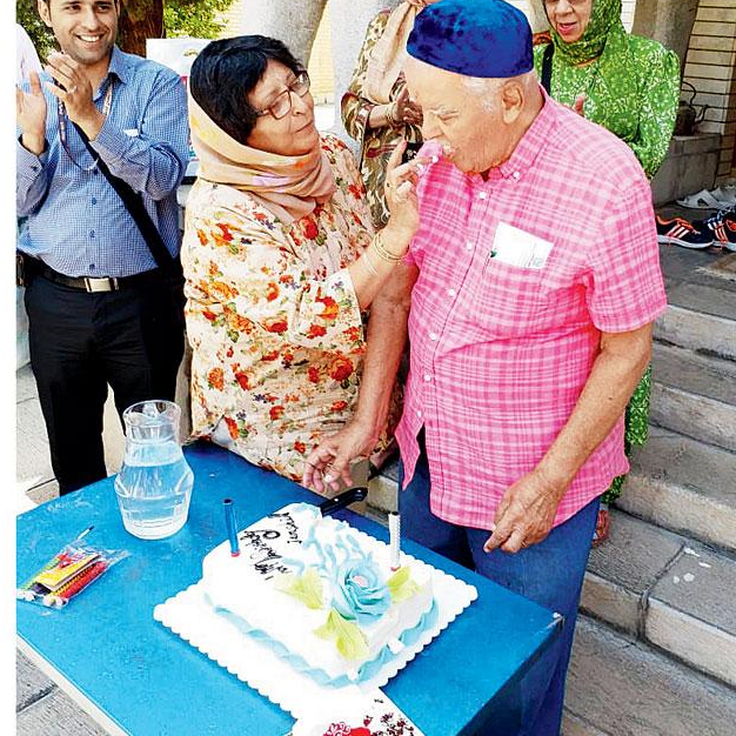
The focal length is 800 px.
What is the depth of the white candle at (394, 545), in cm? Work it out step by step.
Edges: (393, 514), (395, 570)
Physical size across the line of sight ≈ 9.9 cm
Size in pixels = √((395 − 393)² + (570 − 514)²) = 56 px
Depth = focal length × physical size ÷ size in pixels = 800 × 9.9 ÷ 56 = 141.4 cm
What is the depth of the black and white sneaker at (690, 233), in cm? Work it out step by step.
Edges: (656, 227), (717, 239)
Physical size across the line of sight ≈ 35.4 cm
Size in pixels = √((717 − 656)² + (239 − 227)²) = 62 px
Depth = focal length × physical size ÷ size in pixels = 800 × 35.4 ÷ 62 = 456.8 cm
